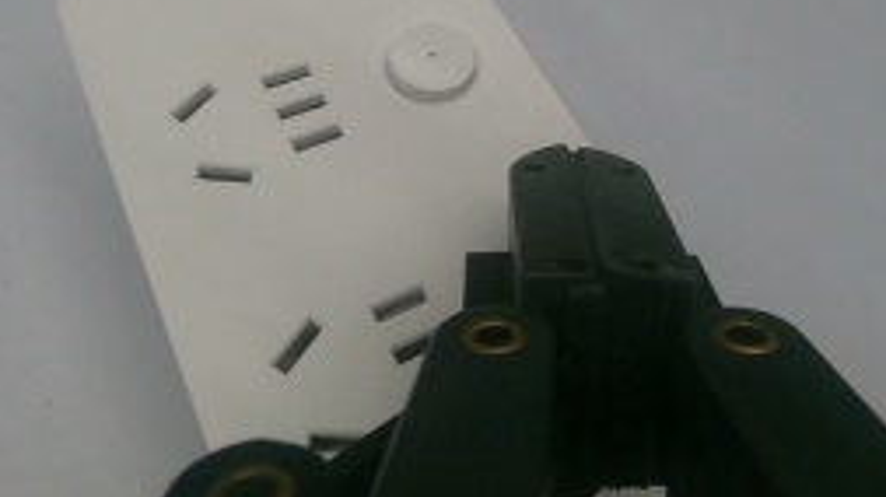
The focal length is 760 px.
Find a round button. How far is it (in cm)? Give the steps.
Pixel: (432, 54)
Edge pixels: (386, 63), (474, 63)
Apparent size = 474 - 386 = 88 px
Actual size ≈ 1.4 cm
Distance from the camera = focal length · actual size / apparent size = 760 · 1.4 / 88 = 12.1 cm
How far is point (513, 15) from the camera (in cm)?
17.5
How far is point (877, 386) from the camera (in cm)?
14.0
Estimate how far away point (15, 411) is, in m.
0.12
